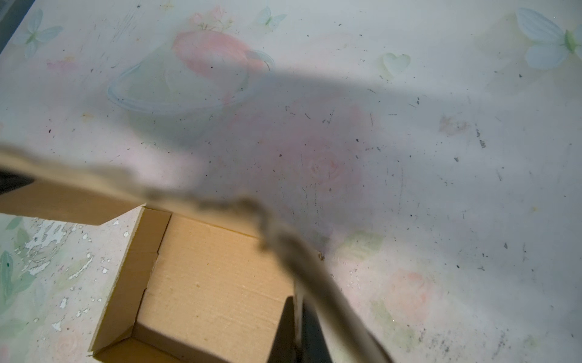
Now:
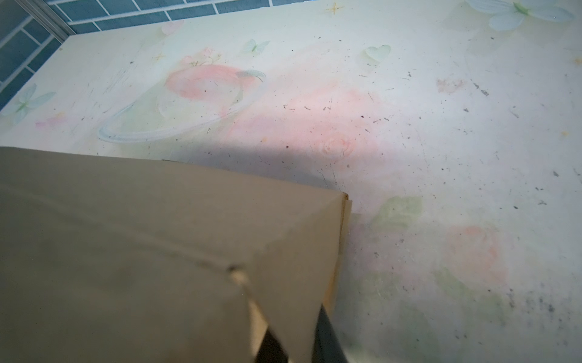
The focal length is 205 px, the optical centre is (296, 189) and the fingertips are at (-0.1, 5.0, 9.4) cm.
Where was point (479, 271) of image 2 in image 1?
[406, 310]
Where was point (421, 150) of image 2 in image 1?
[399, 191]
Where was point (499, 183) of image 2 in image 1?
[453, 241]
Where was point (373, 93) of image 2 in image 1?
[375, 115]
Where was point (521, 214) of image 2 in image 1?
[459, 273]
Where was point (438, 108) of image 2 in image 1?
[431, 150]
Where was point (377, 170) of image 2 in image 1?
[354, 201]
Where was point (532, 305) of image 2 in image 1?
[434, 344]
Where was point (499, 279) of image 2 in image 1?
[419, 319]
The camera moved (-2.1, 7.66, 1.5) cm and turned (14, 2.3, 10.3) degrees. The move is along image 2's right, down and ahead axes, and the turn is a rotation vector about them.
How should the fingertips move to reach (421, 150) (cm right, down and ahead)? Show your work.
In image 1: (399, 191)
Lens distortion: small
Without the rotation = (399, 191) rotated by (-14, -2.3, -10.3) degrees = (394, 223)
Shift in y = 223 - 150 = 73 px
Pixels from centre = 223 - 189 = 34 px
Depth = (focal length * move down - pixels from centre * move ahead) / shift = (205 * 7.66 - 34 * 1.5) / 73 = (1570.3 - 51) / 73 = 1519.3 / 73 = 20.8 cm
Right of the camera: about 12.7 cm
Down from the camera: about -3.8 cm
Offset = (right, down, depth) - fingertips = (12.7, -3.8, 20.8) - (-0.1, 5.0, 9.4) = (12.8, -8.8, 11.4) cm
Is that point where the fingertips would close? no
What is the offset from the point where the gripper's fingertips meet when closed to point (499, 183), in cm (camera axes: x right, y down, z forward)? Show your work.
In image 1: (453, 241)
Lens distortion: small
Without the rotation = (453, 241) rotated by (-14, -2.3, -10.3) degrees = (463, 265)
Shift in y = 265 - 183 = 82 px
Pixels from centre = 265 - 189 = 76 px
Depth = (focal length * move down - pixels from centre * move ahead) / shift = (205 * 7.66 - 76 * 1.5) / 82 = (1570.3 - 114) / 82 = 1456.3 / 82 = 17.8 cm
Right of the camera = (x - centre x) * depth / focal length = (499 - 296) * 17.8 / 205 = 17.6 cm
Down from the camera = (y - centre y) * depth / focal length = (183 - 189) * 17.8 / 205 = -0.5 cm
Offset = (right, down, depth) - fingertips = (17.6, -0.5, 17.8) - (-0.1, 5.0, 9.4) = (17.7, -5.5, 8.4) cm
Is that point where the fingertips would close? no
